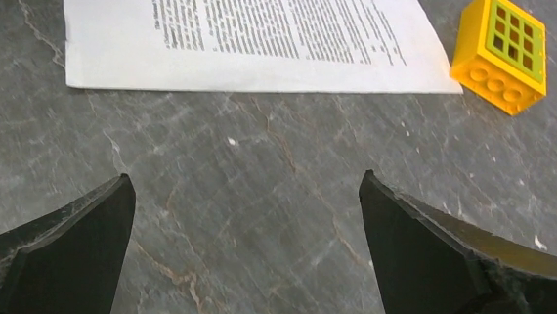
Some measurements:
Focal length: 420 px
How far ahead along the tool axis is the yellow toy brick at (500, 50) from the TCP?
18 cm

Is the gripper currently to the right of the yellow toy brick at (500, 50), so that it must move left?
nope

